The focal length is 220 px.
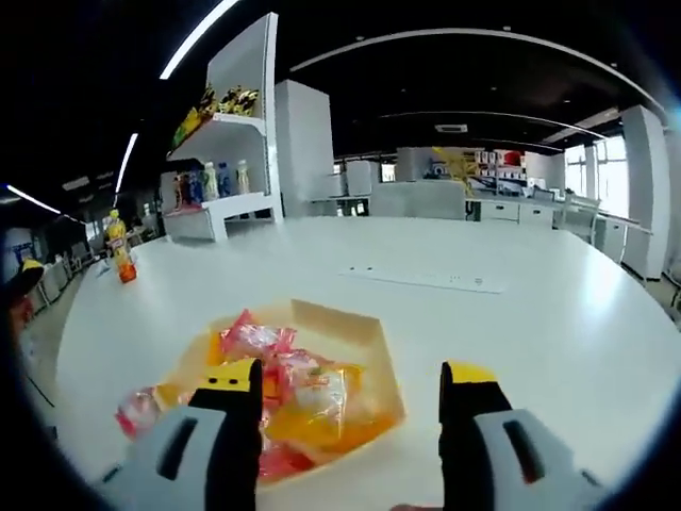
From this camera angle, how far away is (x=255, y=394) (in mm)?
72

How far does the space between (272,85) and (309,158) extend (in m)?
1.989

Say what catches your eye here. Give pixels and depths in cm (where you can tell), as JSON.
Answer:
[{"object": "bowl", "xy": [351, 331], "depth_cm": 21.3}, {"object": "orange juice bottle", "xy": [119, 248]}]

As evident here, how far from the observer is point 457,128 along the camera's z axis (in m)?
4.799

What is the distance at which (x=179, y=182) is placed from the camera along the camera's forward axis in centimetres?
100.6

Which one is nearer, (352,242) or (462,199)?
(352,242)

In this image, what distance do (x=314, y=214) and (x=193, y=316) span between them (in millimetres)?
2734

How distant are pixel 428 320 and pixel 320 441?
0.194 metres

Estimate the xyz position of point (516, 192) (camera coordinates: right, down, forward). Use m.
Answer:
(5.070, -1.951, 5.272)

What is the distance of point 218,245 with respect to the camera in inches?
28.32

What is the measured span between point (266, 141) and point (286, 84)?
220.6cm

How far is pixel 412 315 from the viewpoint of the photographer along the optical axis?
0.265 meters

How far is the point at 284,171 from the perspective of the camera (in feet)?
8.508

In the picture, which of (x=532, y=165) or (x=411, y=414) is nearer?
(x=411, y=414)

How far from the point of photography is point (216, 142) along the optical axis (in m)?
0.912

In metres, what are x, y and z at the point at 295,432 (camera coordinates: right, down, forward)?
(-0.031, 0.099, 0.094)

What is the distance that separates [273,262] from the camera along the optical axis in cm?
49.8
